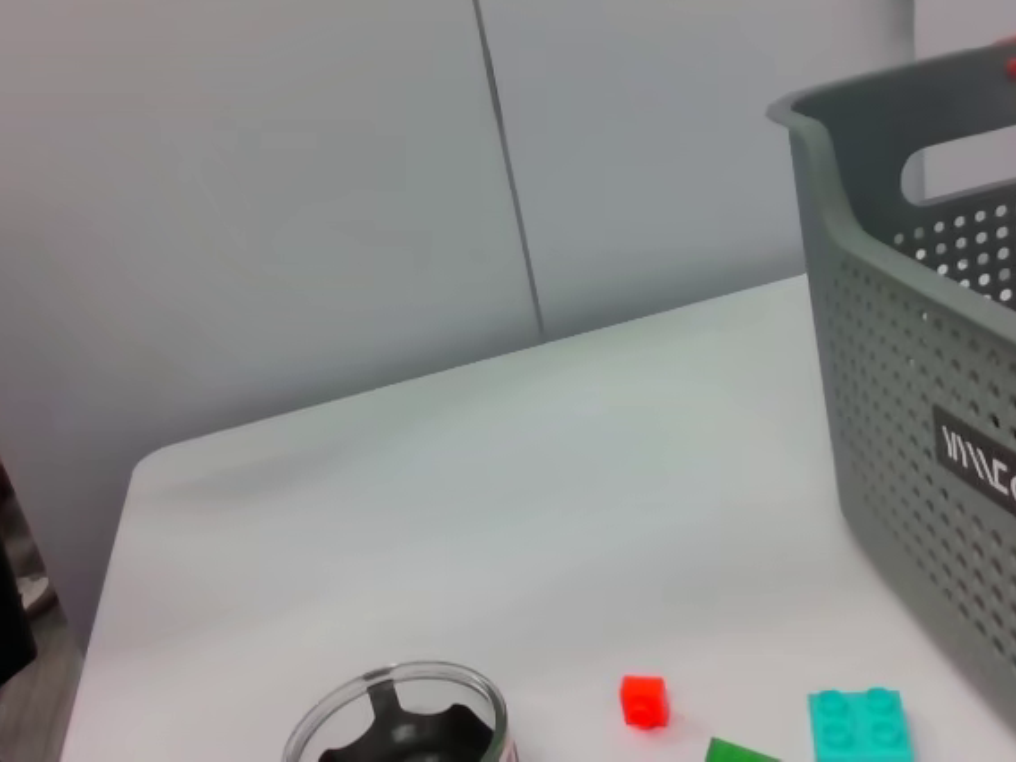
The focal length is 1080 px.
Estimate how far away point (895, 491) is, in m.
0.414
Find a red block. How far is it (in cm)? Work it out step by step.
Pixel: (641, 691)
Edge pixels: (644, 677), (644, 728)
Size in the image = 728 - 677 = 51 px
Real size ≈ 1.9 cm
Depth = focal length · real size / size in the image = 1080 · 1.9 / 51 = 40.2 cm
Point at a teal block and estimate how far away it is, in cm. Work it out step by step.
Pixel: (859, 727)
Edge pixels: (812, 725), (905, 725)
Size in the image = 905 - 812 = 93 px
Real size ≈ 3.0 cm
Depth = focal length · real size / size in the image = 1080 · 3.0 / 93 = 34.8 cm
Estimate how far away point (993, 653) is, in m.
0.359
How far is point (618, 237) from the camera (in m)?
0.807
